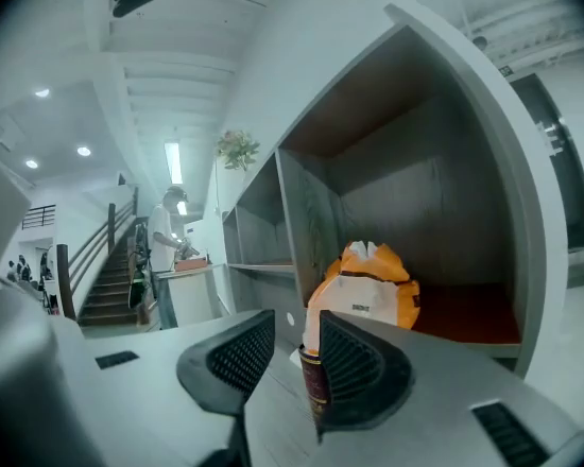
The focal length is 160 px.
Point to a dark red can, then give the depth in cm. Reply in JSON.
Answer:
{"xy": [312, 379], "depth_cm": 19.3}

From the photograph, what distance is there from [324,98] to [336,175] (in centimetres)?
16.3

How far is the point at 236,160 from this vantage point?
22.38 inches

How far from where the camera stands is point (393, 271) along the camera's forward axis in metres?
0.129

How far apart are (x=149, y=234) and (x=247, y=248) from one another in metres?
1.448

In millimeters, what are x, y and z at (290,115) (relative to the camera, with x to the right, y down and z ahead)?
(-7, -401, 467)

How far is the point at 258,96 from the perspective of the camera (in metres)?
0.675

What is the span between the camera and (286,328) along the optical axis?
0.592 m

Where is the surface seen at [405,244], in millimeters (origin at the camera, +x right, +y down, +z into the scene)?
(173, 17, 213)

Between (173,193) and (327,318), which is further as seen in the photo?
(173,193)

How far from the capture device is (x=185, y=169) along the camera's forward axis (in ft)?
8.771

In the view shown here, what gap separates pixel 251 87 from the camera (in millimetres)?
757

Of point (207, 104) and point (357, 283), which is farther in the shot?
point (207, 104)

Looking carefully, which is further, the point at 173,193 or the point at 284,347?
the point at 173,193

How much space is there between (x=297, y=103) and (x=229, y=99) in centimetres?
132.9

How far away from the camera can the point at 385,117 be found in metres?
0.193

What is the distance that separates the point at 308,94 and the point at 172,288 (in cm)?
145.7

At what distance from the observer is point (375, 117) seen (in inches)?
7.74
